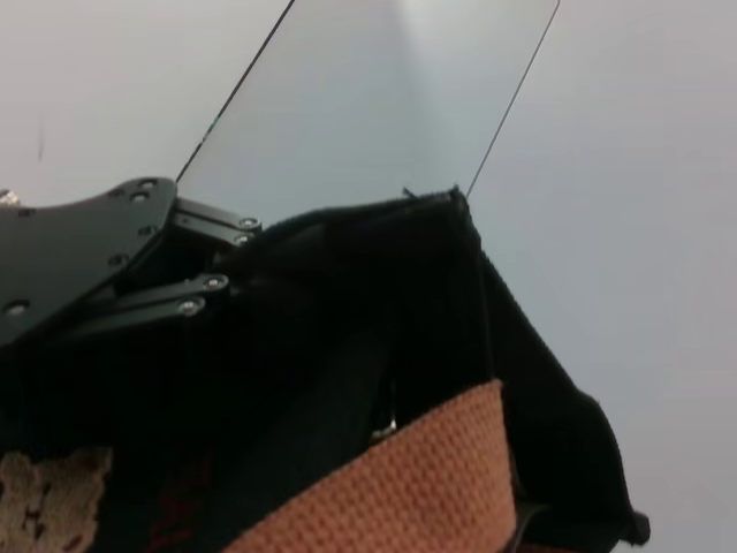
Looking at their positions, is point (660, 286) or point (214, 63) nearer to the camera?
point (660, 286)

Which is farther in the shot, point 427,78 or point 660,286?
point 427,78

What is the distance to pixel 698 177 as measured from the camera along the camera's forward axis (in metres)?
0.567

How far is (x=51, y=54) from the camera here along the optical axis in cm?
70.2

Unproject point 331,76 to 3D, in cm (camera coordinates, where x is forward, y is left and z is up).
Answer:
(81.6, 5.3, 23.5)

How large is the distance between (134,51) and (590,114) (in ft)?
1.583

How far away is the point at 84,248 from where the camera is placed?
147mm

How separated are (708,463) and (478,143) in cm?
35.3

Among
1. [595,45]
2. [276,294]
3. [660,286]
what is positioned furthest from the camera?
[595,45]

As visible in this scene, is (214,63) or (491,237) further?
(214,63)

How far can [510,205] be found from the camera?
62.8cm

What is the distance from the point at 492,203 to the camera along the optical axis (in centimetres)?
63.7

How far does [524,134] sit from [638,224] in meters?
0.150

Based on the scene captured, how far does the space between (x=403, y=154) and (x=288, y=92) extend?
0.202 m

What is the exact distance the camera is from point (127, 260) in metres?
0.142

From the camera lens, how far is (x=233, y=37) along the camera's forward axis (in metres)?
0.848

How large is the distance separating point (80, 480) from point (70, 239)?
0.050m

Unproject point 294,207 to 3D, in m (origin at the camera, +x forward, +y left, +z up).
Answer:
(0.739, 0.087, 0.075)

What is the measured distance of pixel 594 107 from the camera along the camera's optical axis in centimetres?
64.4

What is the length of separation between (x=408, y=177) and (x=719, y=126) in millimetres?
276

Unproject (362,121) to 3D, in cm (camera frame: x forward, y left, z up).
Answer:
(75.9, 1.5, 17.1)

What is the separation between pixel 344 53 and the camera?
32.54 inches

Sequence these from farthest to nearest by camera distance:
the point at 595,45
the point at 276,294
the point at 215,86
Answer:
the point at 215,86 > the point at 595,45 > the point at 276,294
